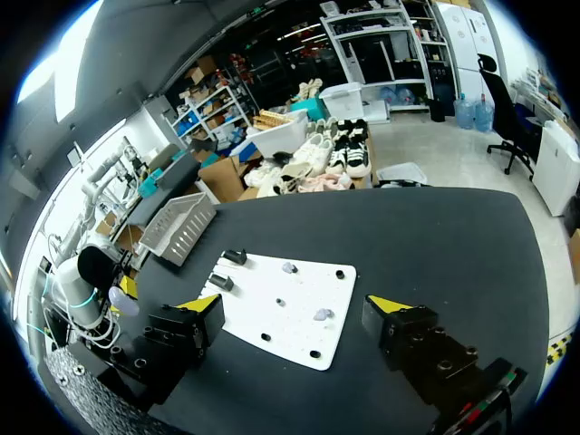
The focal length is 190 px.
Does the board at column 304, row 280 lie beyond 20 centimeters of the camera? Reply YES or NO.
=> YES.
Camera-to-point at column 176, row 207 range? Roughly is fine.
=> 72 centimeters.
Where along the depth axis is the point at column 184, row 104, counting from the camera? Roughly is fine.
=> 323 centimeters.
Check whether the point at column 341, row 132 lies at a greater depth than the point at column 353, row 188. Reply YES or NO.
=> YES.
What distance separates the point at column 444, row 178 from the camera? Roughly is fine.
=> 121 centimeters.
